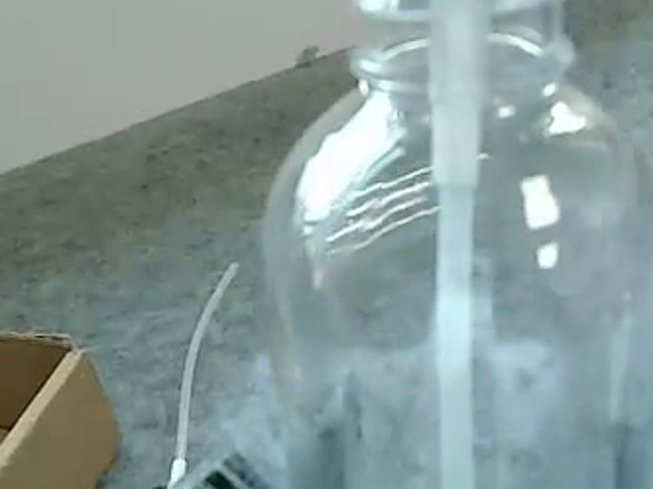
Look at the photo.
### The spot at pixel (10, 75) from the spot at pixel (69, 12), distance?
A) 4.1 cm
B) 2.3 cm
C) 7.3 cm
A

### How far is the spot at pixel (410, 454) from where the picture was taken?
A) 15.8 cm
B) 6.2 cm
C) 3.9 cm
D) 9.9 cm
D

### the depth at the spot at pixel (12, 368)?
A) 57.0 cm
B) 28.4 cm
B

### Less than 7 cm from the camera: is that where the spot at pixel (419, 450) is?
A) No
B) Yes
A

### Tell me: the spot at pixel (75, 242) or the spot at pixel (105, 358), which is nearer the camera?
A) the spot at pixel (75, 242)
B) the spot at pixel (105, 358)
B

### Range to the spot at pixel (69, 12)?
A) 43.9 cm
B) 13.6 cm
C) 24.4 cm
A

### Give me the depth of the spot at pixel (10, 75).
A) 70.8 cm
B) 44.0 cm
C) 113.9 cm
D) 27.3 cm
B

